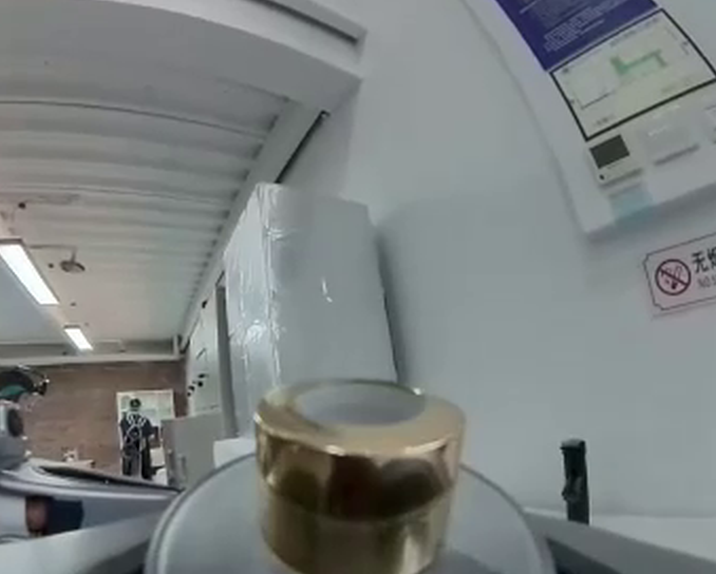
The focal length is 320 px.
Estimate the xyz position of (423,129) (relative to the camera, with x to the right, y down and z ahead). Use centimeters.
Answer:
(20.2, -49.8, 98.0)

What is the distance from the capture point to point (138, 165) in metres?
1.77

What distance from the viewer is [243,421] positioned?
0.87 m

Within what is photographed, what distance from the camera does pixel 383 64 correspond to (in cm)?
119.5

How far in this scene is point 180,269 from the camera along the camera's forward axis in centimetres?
308.5

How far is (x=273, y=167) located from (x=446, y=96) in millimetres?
1219

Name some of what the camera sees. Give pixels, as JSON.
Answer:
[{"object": "gold cap", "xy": [353, 482]}]

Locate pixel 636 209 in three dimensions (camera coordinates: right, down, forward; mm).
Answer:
(485, -158, 467)

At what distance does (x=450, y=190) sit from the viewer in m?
0.87

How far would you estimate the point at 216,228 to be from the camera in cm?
261.4

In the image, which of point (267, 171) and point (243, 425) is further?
point (267, 171)

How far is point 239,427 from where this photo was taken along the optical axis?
0.91 metres

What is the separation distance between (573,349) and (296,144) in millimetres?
1614

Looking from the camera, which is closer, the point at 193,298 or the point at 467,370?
the point at 467,370

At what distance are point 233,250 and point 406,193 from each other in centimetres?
58.8

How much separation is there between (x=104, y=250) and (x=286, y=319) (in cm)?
273.0

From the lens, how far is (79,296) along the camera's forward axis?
3.04m

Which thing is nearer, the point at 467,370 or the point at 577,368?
the point at 577,368
